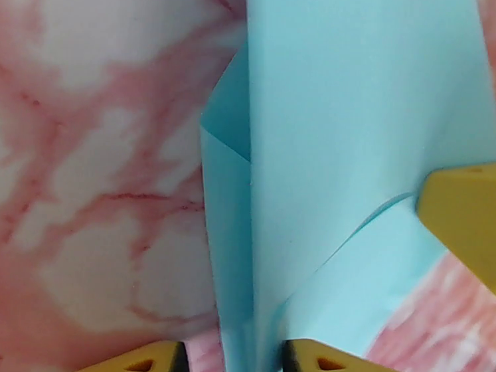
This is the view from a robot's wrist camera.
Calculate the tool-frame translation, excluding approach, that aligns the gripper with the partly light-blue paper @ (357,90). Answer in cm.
Move the gripper 3.6 cm to the right and 4.6 cm up.

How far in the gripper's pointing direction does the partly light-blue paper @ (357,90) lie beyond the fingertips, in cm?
Close to 3.3 cm.

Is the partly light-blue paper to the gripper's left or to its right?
Right, I think.

